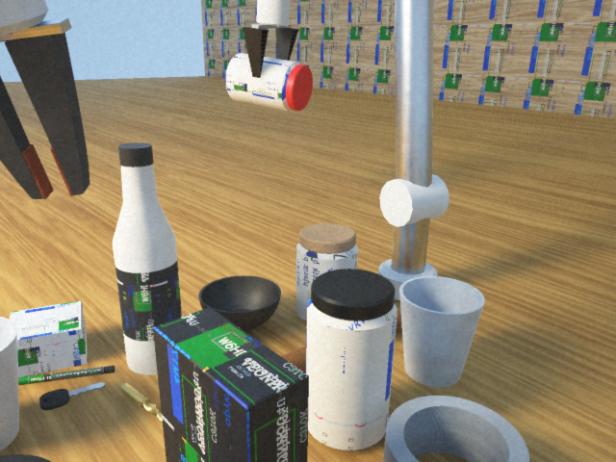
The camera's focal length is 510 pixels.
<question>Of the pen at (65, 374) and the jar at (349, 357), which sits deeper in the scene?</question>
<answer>The pen.</answer>
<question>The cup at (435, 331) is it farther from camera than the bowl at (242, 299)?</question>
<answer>No.</answer>
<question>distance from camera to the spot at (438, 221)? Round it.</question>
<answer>~100cm.</answer>
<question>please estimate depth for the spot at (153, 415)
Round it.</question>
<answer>~47cm.</answer>
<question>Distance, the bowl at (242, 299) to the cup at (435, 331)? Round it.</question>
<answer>~27cm.</answer>
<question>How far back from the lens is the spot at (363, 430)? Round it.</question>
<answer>~42cm.</answer>
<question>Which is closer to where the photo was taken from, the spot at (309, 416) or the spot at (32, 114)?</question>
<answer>The spot at (309, 416).</answer>
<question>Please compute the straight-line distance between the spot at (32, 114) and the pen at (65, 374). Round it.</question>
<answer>~223cm.</answer>
